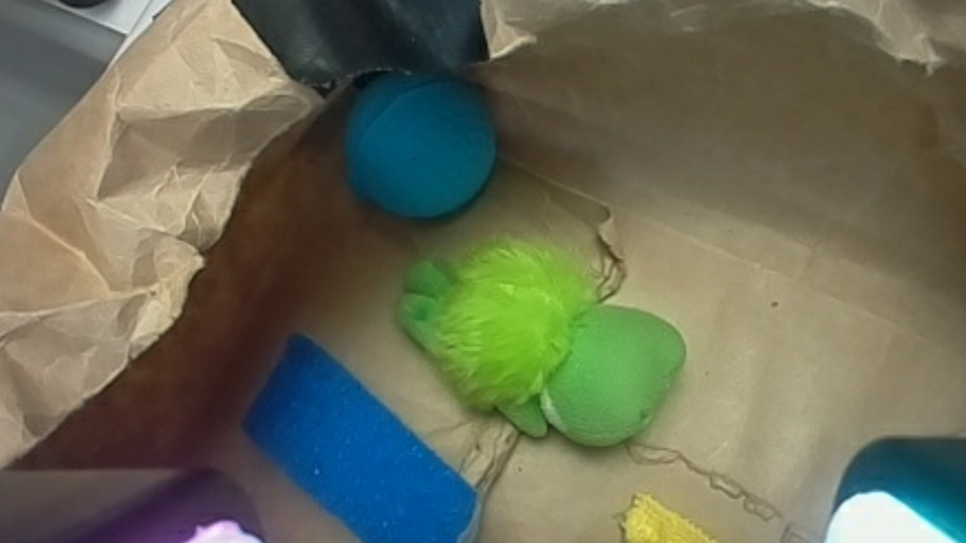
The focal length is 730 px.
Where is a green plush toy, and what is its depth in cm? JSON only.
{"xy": [512, 323], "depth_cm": 17.4}
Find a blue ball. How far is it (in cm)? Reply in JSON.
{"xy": [420, 146], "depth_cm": 19.1}
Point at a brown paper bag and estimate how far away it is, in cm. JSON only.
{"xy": [841, 146], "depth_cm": 19.2}
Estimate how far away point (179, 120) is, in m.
0.111
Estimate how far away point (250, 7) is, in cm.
11.0
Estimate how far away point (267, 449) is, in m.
0.179
